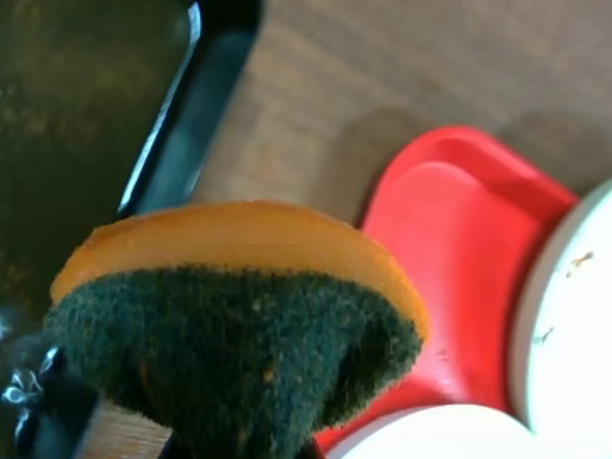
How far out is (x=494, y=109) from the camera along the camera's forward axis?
282 mm

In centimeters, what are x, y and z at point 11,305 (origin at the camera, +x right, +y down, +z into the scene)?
(-9.5, 2.5, 16.8)

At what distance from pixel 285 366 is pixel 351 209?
6.84 inches

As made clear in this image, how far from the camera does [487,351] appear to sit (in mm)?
286

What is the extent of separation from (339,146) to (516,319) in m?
0.134

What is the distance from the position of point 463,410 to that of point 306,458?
207 millimetres

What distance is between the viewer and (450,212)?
0.267m

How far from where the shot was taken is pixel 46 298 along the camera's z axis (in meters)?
0.173

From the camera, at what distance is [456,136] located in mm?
249

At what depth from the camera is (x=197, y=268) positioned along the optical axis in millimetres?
67

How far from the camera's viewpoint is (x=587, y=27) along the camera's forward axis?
1.033 feet

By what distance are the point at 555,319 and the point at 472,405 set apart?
7.4 cm

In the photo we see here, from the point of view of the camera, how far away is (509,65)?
285mm

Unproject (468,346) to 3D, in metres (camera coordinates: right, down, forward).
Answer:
(0.079, 0.057, 0.279)

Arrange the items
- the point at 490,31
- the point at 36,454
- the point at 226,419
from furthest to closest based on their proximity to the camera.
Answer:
the point at 490,31, the point at 36,454, the point at 226,419

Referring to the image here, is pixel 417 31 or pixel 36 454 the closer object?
pixel 36 454

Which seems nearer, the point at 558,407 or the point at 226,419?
the point at 226,419

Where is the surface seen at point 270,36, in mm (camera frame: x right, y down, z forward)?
(-14, -75, 215)

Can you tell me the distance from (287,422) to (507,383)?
10.02 inches

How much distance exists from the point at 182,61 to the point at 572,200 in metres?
0.207

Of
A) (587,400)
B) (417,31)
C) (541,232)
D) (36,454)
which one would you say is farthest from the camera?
(587,400)

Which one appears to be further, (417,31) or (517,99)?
(517,99)

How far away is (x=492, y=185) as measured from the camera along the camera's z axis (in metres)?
0.278
